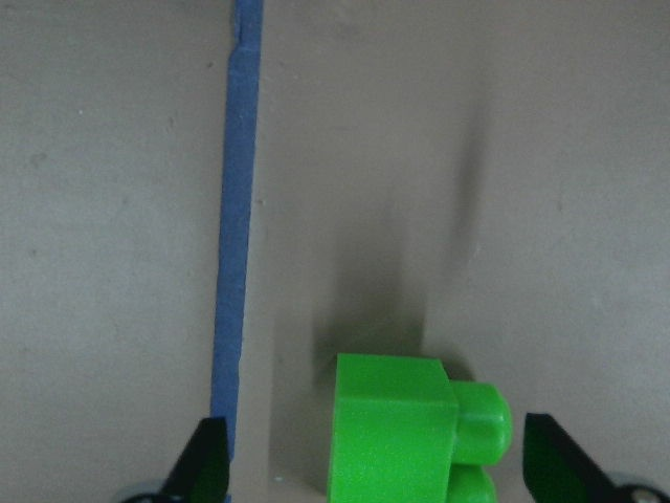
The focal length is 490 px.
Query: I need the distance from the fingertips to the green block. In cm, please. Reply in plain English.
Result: Around 1.6 centimeters to the green block.
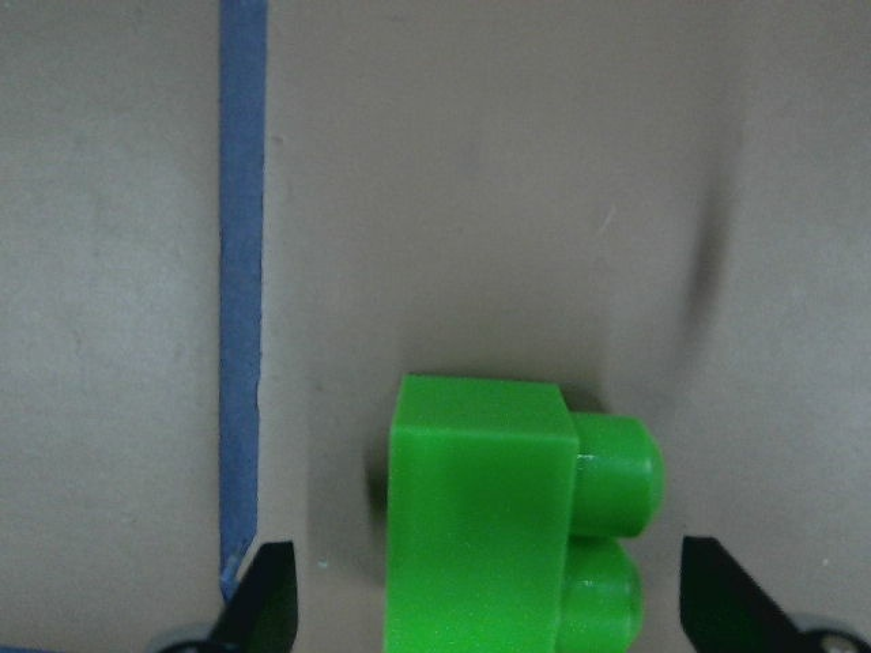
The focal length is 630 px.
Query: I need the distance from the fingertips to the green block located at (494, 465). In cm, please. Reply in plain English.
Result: Around 4.6 centimeters to the green block located at (494, 465).
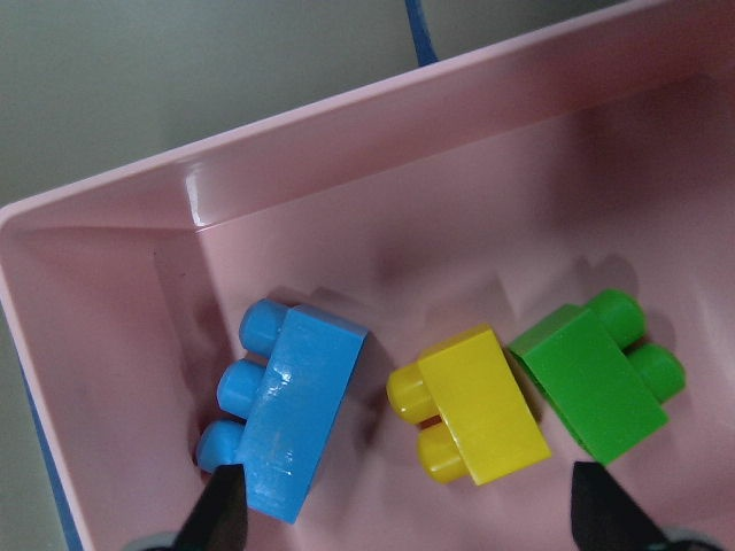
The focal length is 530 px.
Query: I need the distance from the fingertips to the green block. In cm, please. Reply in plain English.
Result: Around 12.1 centimeters to the green block.
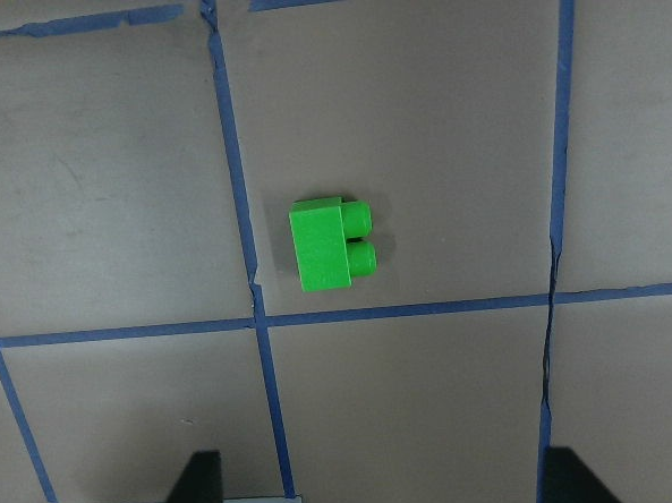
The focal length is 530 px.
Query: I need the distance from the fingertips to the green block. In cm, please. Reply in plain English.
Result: Around 23.6 centimeters to the green block.
